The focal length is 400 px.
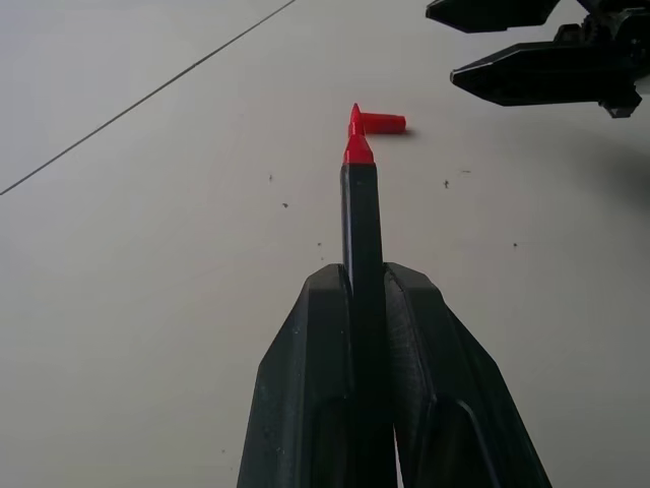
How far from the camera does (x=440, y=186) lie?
208 millimetres

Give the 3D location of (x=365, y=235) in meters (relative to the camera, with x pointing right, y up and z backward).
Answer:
(0.010, 0.003, -0.097)

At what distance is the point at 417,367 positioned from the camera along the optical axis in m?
0.064

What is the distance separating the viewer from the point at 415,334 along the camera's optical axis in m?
0.067

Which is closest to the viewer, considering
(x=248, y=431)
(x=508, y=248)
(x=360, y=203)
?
(x=248, y=431)

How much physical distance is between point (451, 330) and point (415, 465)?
0.073ft

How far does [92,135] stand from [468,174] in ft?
0.650

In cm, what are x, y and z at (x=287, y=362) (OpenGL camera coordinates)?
(-0.6, -1.9, -6.6)

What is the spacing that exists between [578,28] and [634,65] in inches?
1.29

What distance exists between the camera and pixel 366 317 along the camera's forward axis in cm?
8.4

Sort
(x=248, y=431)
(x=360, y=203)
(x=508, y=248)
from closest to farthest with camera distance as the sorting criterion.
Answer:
(x=248, y=431), (x=360, y=203), (x=508, y=248)

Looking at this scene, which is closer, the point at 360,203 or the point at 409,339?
the point at 409,339

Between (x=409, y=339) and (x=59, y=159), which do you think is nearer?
(x=409, y=339)

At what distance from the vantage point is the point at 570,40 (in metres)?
0.190

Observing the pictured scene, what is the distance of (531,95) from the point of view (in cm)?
19.3

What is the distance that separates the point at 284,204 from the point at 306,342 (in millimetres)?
132

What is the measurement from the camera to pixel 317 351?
0.065m

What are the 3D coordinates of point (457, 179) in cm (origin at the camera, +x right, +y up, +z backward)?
(7.0, 3.5, -21.2)

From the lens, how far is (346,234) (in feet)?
0.323

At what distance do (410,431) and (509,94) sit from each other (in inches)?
7.21

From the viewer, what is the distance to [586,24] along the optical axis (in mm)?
190

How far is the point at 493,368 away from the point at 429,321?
12mm

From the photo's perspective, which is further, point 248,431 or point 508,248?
point 508,248
